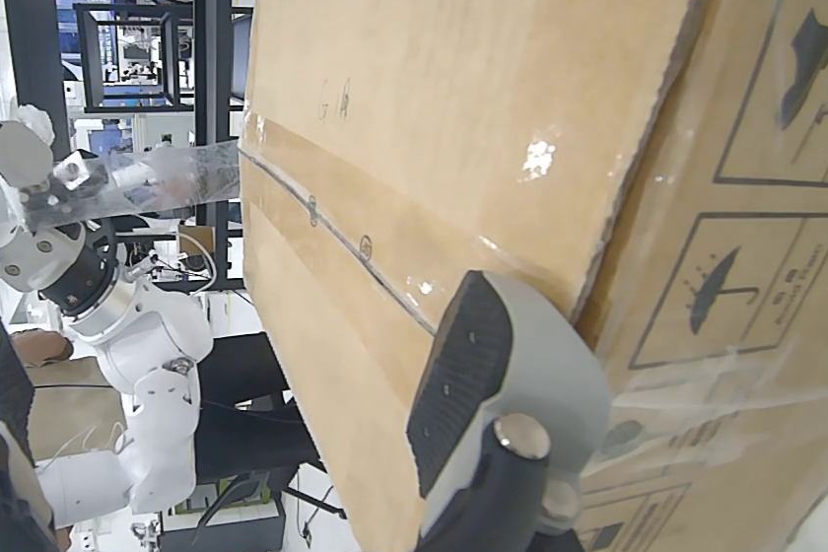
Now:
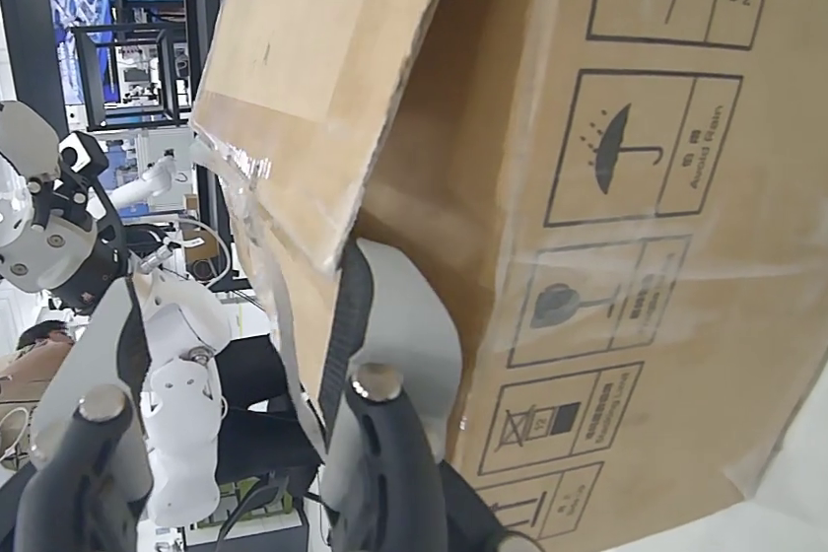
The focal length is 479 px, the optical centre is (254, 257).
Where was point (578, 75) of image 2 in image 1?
[696, 219]
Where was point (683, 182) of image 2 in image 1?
[769, 319]
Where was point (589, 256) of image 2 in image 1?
[665, 394]
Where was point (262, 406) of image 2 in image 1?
[246, 405]
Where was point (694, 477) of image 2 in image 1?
out of view
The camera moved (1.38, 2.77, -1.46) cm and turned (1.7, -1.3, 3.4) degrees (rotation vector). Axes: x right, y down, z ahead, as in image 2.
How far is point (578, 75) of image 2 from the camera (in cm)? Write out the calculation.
In image 1: (696, 219)
Lens distortion: too large to triangulate
Estimated depth ≈ 9.3 cm
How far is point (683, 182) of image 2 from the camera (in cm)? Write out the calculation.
In image 1: (769, 319)
Lens distortion: too large to triangulate
Estimated depth ≈ 10.9 cm
